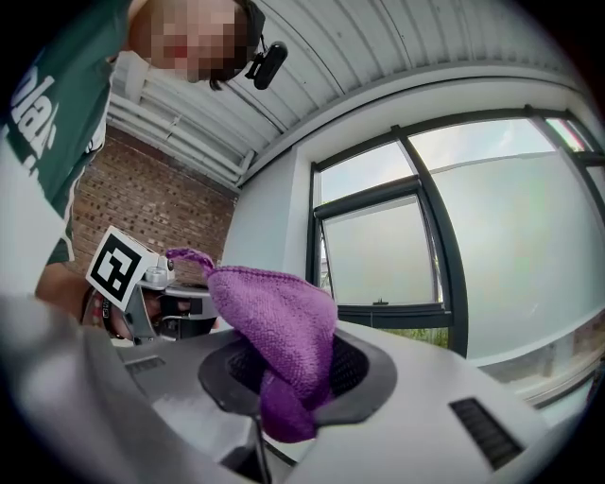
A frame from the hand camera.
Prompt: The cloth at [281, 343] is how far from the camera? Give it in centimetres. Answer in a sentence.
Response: The image puts the cloth at [281, 343] at a depth of 6.6 cm.

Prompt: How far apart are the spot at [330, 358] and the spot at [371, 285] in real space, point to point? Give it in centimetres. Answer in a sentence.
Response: The estimated distance from the spot at [371, 285] to the spot at [330, 358] is 108.3 cm.

